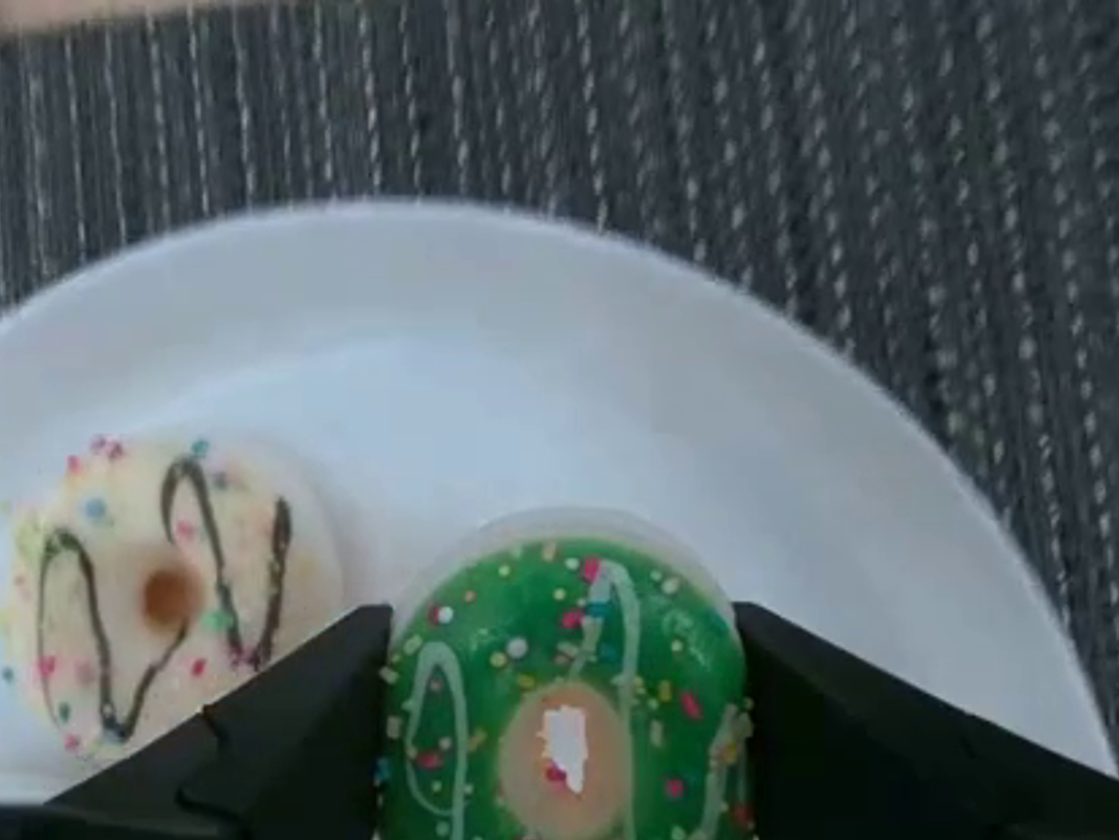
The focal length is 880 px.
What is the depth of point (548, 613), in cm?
8.8
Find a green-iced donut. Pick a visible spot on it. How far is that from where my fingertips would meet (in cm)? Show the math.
Where the fingertips would meet: pixel (564, 650), depth ≈ 11.0 cm
Green-iced donut: pixel (564, 746), depth ≈ 8.7 cm
Ahead = object depth − fingertip depth = 8.7 − 11.0 = -2.3 cm
Right of the fingertips ≈ -0.2 cm
Down from the fingertips ≈ 0.6 cm
Distance = √(ahead² + right² + down²) = √((-2.3)² + (-0.2)² + 0.6²) = 2.4 cm
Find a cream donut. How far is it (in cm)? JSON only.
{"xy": [166, 586], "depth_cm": 12.1}
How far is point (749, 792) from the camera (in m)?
0.09
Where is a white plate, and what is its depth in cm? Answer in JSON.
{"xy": [749, 407], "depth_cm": 12.4}
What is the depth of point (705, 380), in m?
0.12
